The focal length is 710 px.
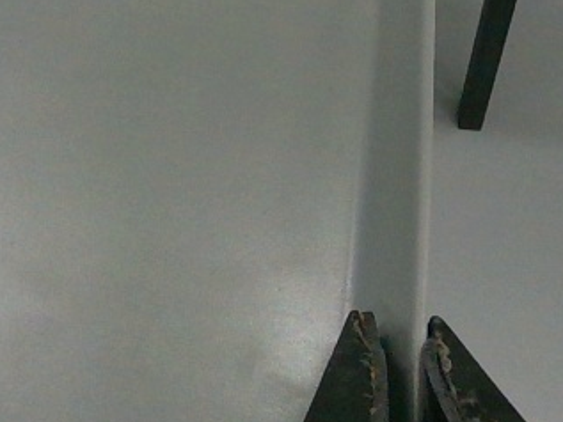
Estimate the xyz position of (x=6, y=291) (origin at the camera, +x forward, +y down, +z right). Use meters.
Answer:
(0.110, 0.012, -0.041)

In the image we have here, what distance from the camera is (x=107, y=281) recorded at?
0.365 ft

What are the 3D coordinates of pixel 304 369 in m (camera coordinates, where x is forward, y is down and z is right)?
(0.106, 0.023, 0.004)

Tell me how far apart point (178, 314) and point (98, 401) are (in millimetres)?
16

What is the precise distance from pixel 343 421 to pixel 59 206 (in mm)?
62

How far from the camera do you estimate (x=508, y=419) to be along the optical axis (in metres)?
0.075

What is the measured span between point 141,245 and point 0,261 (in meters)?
0.021

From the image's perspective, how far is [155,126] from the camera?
12.3cm

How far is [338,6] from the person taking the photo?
0.445 feet

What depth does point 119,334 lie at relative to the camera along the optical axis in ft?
0.355

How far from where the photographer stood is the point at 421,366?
8.5 centimetres

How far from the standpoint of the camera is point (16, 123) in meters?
0.122

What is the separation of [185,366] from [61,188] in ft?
0.118

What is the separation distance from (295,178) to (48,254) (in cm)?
4.1

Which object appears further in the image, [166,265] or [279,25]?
[279,25]

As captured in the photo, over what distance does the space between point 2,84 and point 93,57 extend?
0.016m

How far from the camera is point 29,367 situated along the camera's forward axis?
0.106m

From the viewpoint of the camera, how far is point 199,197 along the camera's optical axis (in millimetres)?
118

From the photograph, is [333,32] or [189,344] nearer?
[189,344]

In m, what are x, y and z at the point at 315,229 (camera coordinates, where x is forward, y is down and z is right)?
(0.115, 0.003, 0.006)
